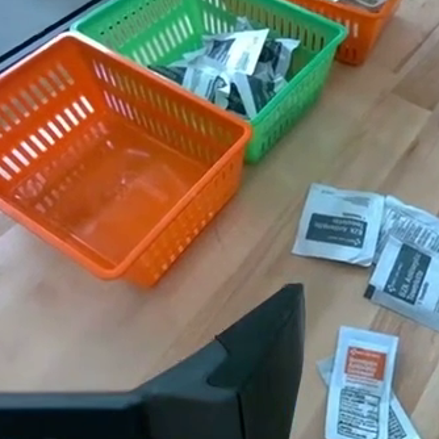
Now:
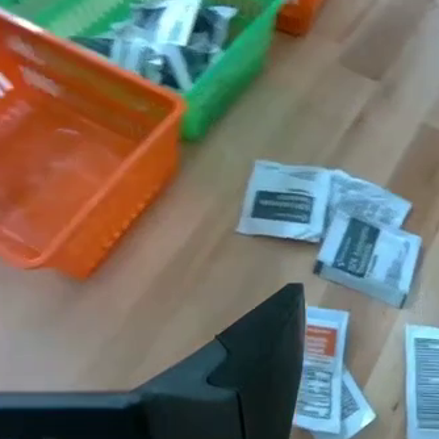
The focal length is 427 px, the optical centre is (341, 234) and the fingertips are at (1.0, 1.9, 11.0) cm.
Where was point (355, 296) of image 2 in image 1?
[405, 322]
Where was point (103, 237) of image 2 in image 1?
[169, 251]
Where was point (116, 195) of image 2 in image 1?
[185, 213]
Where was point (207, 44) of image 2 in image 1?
[270, 73]
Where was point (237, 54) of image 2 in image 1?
[300, 84]
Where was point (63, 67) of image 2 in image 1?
[141, 93]
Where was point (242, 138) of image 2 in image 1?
[299, 162]
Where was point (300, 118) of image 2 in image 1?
[355, 145]
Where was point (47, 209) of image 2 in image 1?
[120, 223]
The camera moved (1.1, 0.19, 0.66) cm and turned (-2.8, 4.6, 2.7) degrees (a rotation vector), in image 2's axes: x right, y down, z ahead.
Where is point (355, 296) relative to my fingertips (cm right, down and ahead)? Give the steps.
In image 1: (405, 322)
Lens distortion: small
Corrected for the turn = (405, 322) rotated by (2.8, -4.6, -2.7) degrees = (373, 298)
Disparity in x = 373 - 355 = 18 px
Pixels from centre = 373 - 341 = 32 px
Depth = (focal length × move right - pixels from centre × move ahead) / disparity = (427 × 1.1 - 32 × 0.66) / 18 = (469.7 - 21.12) / 18 = 448.58 / 18 = 24.9 cm
Right of the camera = (x - centre x) × depth / focal length = (355 - 341) × 24.9 / 427 = 0.8 cm
Down from the camera = (y - centre y) × depth / focal length = (296 - 234) × 24.9 / 427 = 3.6 cm
From the fingertips = (right, down, depth) - fingertips = (0.8, 3.6, 24.9) - (1.0, 1.9, 11.0) = (-0.2, 1.7, 13.9) cm
Would the fingertips close on that exact spot? no
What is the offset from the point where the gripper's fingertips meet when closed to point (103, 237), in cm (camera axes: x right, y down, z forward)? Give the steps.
In image 1: (169, 251)
Lens distortion: small
Corrected for the turn = (169, 251) rotated by (2.8, -4.6, -2.7) degrees = (129, 240)
Disparity in x = 129 - 103 = 26 px
Pixels from centre = 129 - 341 = -212 px
Depth = (focal length × move right - pixels from centre × move ahead) / disparity = (427 × 1.1 - (-212) × 0.66) / 26 = (469.7 - (-139.92)) / 26 = 609.62 / 26 = 23.4 cm
Right of the camera ≈ -13.2 cm
Down from the camera ≈ 0.1 cm
From the fingertips = (right, down, depth) - fingertips = (-13.2, 0.1, 23.4) - (1.0, 1.9, 11.0) = (-14.2, -1.8, 12.4) cm
Would the fingertips close on that exact spot? no
